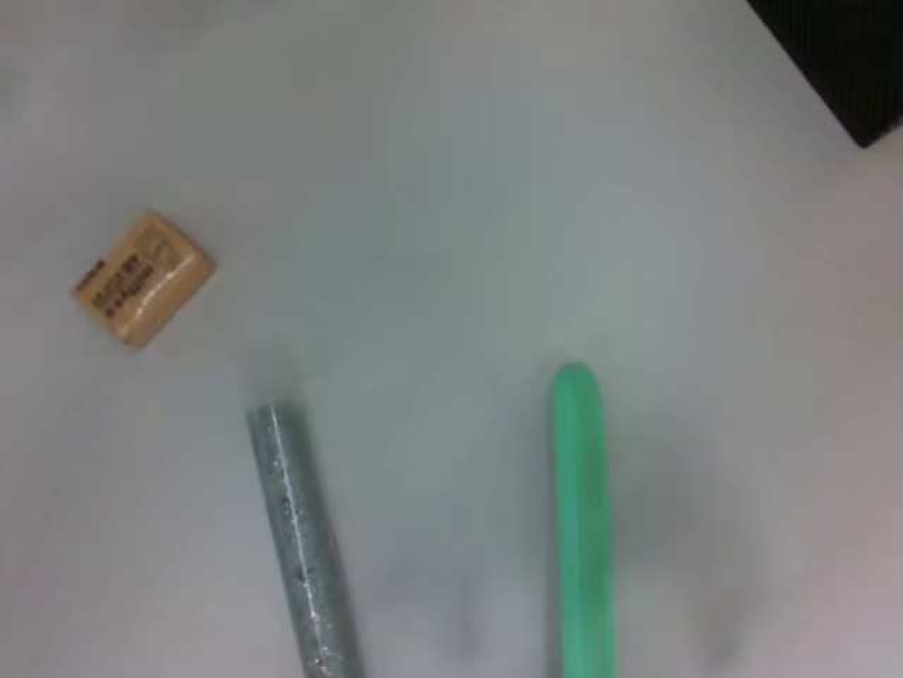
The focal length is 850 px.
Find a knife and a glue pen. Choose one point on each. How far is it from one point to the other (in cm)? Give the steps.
Knife: pixel (582, 521), depth ≈ 20.7 cm
Glue pen: pixel (302, 545), depth ≈ 21.5 cm
Difference across the image ≈ 6.9 cm
Depth difference = 21.5 − 20.7 = 0.8 cm
Straight-line distance = √(difference across the image² + depth difference²) = √(6.9² + 0.8²) = 6.9 cm
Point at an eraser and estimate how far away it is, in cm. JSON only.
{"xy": [143, 274], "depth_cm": 22.8}
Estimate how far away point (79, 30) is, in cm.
25.2
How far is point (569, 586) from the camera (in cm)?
20.7
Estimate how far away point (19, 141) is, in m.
0.25
